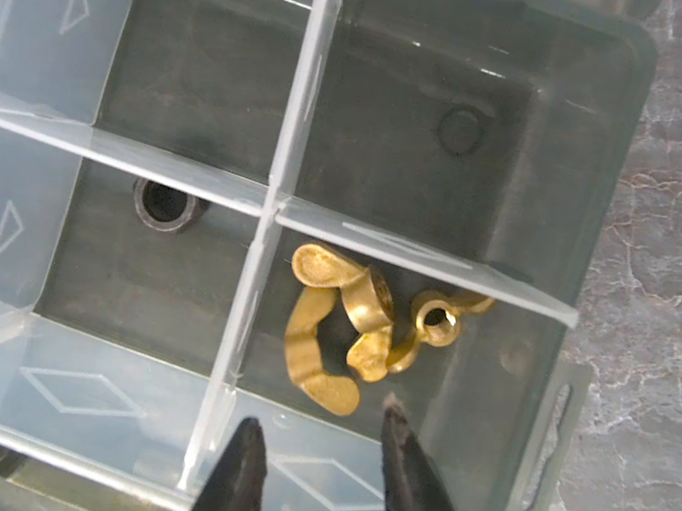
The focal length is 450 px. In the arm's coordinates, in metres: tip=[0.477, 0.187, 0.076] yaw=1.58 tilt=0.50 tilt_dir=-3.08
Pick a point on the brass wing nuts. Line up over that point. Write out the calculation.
Brass wing nuts: pixel (369, 306)
Where the gripper would land: (329, 367)
Error right in the image ≈ 0.012 m
Error up in the image ≈ 0.021 m
Image right, in the arm's axes = (cos(yaw), sin(yaw)) = (cos(1.58), sin(1.58)) = (-0.009, 1.000)
Image up, in the arm's axes = (-sin(yaw), cos(yaw)) = (-1.000, -0.009)
Move = error right * image right + error up * image up = 0.012 * (-0.009, 1.000) + 0.021 * (-1.000, -0.009) = (-0.021, 0.012) m
Goal = tip + move = (0.477, 0.187) + (-0.021, 0.012) = (0.456, 0.199) m
Length of the move = sqrt((-0.021)^2 + 0.012^2) = 0.024 m
Lined up before the move (within 0.02 m)? 0.024 >= 0.02, so no
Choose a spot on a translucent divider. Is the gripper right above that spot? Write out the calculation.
Translucent divider: pixel (224, 362)
Where the gripper would land: (329, 367)
Error right in the image ≈ -0.024 m
Error up in the image ≈ 0.017 m
Image right, in the arm's axes = (cos(yaw), sin(yaw)) = (cos(1.58), sin(1.58)) = (-0.009, 1.000)
Image up, in the arm's axes = (-sin(yaw), cos(yaw)) = (-1.000, -0.009)
Move = error right * image right + error up * image up = -0.024 * (-0.009, 1.000) + 0.017 * (-1.000, -0.009) = (-0.017, -0.024) m
Goal = tip + move = (0.477, 0.187) + (-0.017, -0.024) = (0.460, 0.163) m
Length of the move = sqrt((-0.017)^2 + (-0.024)^2) = 0.029 m
Lined up (within 0.02 m)? 0.029 >= 0.02, so no
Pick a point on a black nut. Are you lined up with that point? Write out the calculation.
Black nut: pixel (158, 206)
Where the gripper would land: (329, 367)
Error right in the image ≈ -0.058 m
Error up in the image ≈ 0.050 m
Image right, in the arm's axes = (cos(yaw), sin(yaw)) = (cos(1.58), sin(1.58)) = (-0.009, 1.000)
Image up, in the arm's axes = (-sin(yaw), cos(yaw)) = (-1.000, -0.009)
Move = error right * image right + error up * image up = -0.058 * (-0.009, 1.000) + 0.050 * (-1.000, -0.009) = (-0.049, -0.058) m
Goal = tip + move = (0.477, 0.187) + (-0.049, -0.058) = (0.428, 0.129) m
Length of the move = sqrt((-0.049)^2 + (-0.058)^2) = 0.076 m
Lined up (within 0.02 m)? 0.076 >= 0.02, so no
